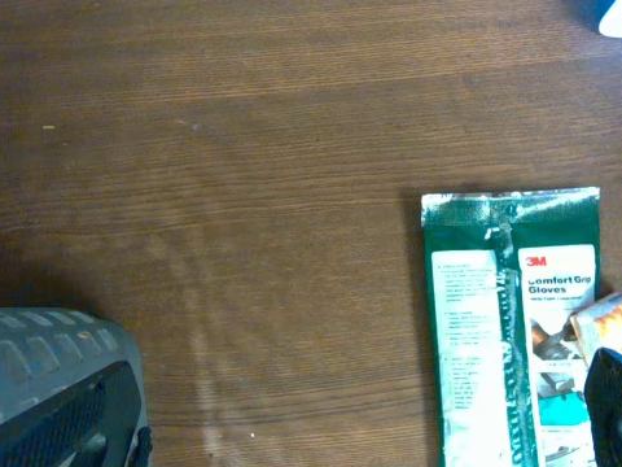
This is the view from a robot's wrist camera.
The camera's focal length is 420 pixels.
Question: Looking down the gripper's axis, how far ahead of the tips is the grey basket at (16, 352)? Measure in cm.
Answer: Still 10.6 cm.

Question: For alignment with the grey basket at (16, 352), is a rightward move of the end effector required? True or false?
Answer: false

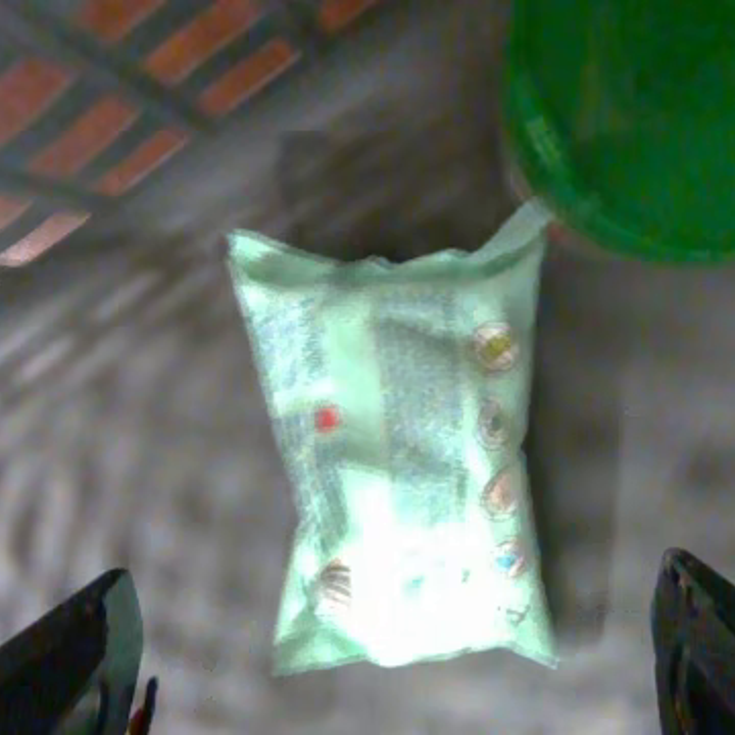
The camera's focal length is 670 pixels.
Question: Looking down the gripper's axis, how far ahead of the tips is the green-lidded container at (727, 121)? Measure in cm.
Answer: Still 2.3 cm.

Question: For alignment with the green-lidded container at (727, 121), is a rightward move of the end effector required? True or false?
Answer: true

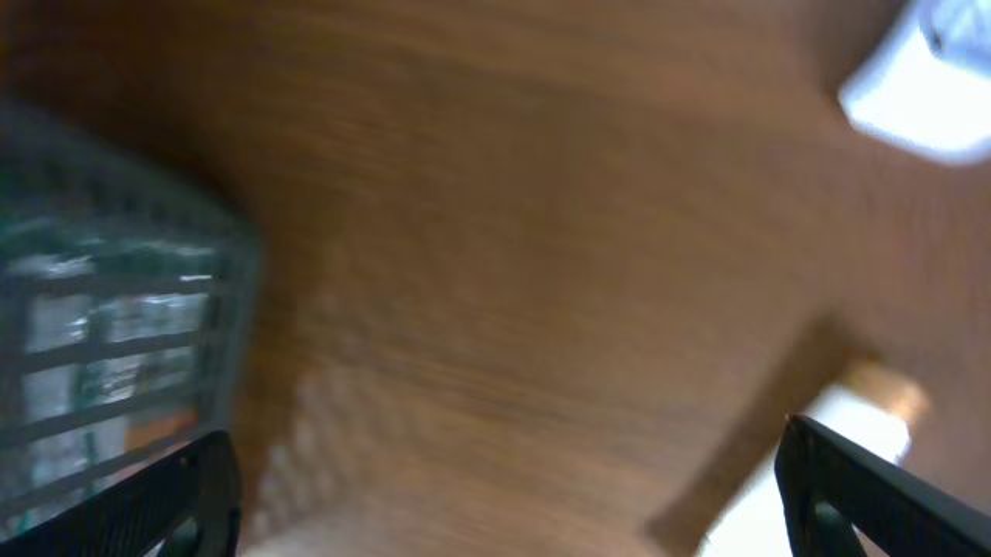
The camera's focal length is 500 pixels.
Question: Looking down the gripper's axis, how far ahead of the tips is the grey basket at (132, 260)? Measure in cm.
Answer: Still 24.3 cm.

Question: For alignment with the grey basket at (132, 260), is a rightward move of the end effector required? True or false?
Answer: false

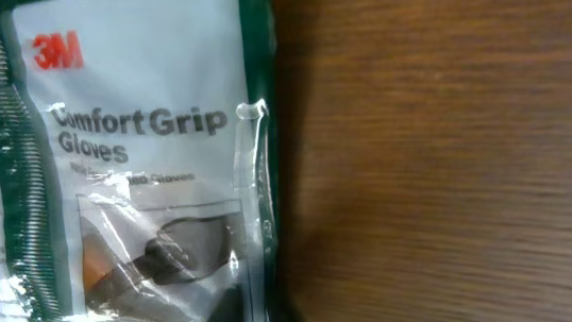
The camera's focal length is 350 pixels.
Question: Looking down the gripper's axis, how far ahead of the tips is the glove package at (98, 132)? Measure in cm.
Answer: Still 0.8 cm.

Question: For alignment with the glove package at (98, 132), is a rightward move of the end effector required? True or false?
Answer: false

